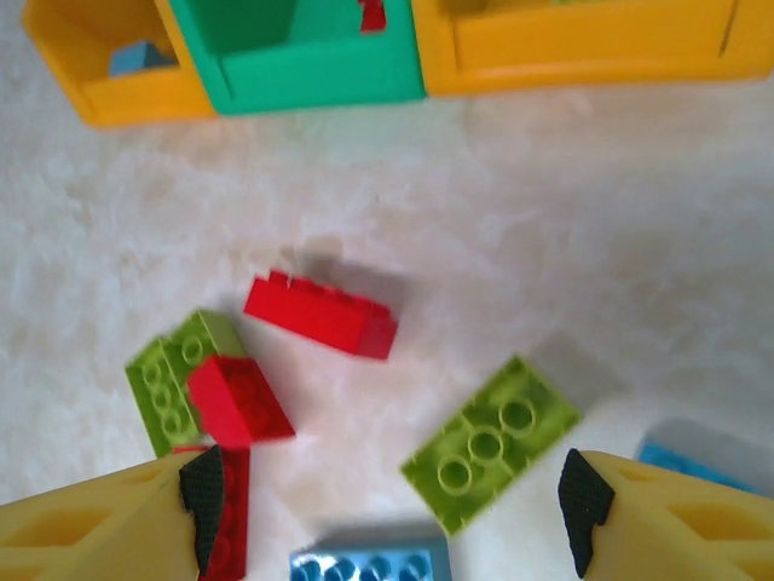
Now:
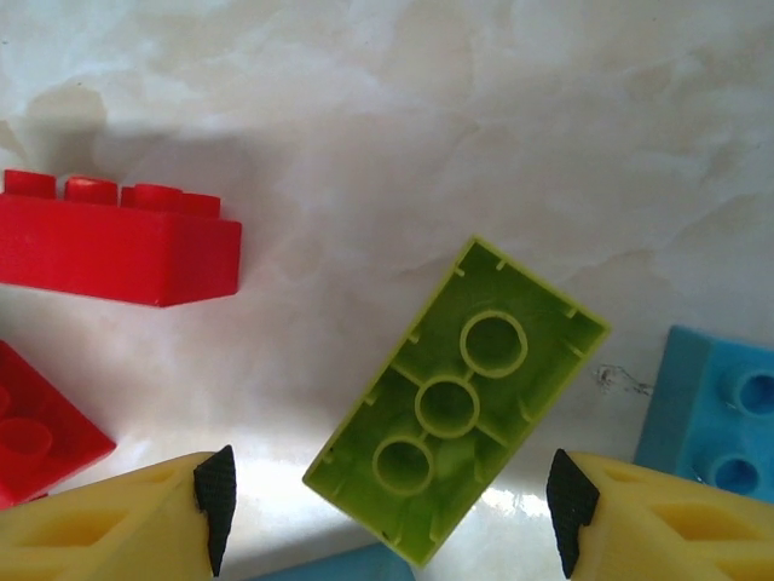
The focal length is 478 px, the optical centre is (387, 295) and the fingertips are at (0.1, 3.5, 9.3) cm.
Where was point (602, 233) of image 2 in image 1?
[604, 370]
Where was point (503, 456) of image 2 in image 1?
[510, 483]
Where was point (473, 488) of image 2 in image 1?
[489, 497]
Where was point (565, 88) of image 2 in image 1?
[593, 285]
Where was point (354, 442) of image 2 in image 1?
[430, 456]
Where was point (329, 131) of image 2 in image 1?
[457, 284]
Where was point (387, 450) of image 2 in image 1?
[448, 465]
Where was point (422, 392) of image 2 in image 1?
[472, 433]
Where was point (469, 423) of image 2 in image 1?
[496, 459]
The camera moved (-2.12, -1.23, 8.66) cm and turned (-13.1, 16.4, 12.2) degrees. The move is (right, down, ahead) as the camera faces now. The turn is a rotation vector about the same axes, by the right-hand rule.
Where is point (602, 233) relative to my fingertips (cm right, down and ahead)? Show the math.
In image 1: (604, 370)
Lens distortion: small
Corrected for the turn = (604, 370) rotated by (13.1, -16.4, -12.2) degrees = (453, 229)
Disparity in x = 453 - 602 = -149 px
Pixels from centre = 453 - 387 = 66 px
Depth = (focal length * move right - pixels from centre * move ahead) / disparity = (478 * (-2.12) - 66 * 8.66) / (-149) = (-1013.36 - 571.56) / (-149) = -1584.92 / (-149) = 10.6 cm
Right of the camera = (x - centre x) * depth / focal length = (602 - 387) * 10.6 / 478 = 4.8 cm
Down from the camera = (y - centre y) * depth / focal length = (233 - 295) * 10.6 / 478 = -1.4 cm
Offset = (right, down, depth) - fingertips = (4.8, -1.4, 10.6) - (0.1, 3.5, 9.3) = (4.7, -4.9, 1.3) cm
Between the fingers? no
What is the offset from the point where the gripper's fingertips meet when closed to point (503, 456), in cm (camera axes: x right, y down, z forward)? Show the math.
In image 1: (510, 483)
Lens distortion: small
Corrected for the turn = (510, 483) rotated by (13.1, -16.4, -12.2) degrees = (391, 348)
Disparity in x = 391 - 503 = -112 px
Pixels from centre = 391 - 387 = 4 px
Depth = (focal length * move right - pixels from centre * move ahead) / disparity = (478 * (-2.12) - 4 * 8.66) / (-112) = (-1013.36 - 34.64) / (-112) = -1048 / (-112) = 9.4 cm
Right of the camera = (x - centre x) * depth / focal length = (503 - 387) * 9.4 / 478 = 2.3 cm
Down from the camera = (y - centre y) * depth / focal length = (456 - 295) * 9.4 / 478 = 3.2 cm
Offset = (right, down, depth) - fingertips = (2.3, 3.2, 9.4) - (0.1, 3.5, 9.3) = (2.2, -0.3, 0.1) cm
Between the fingers? maybe
